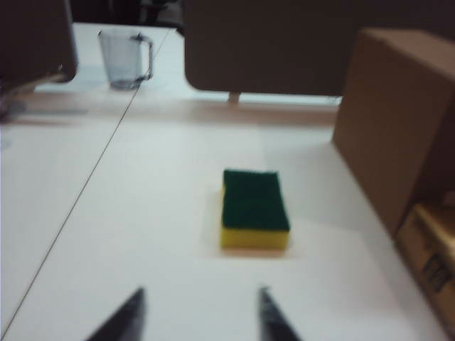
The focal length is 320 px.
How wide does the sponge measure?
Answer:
2.6 in
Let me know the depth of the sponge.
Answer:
12.9 in
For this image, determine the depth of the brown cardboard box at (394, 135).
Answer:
14.2 in
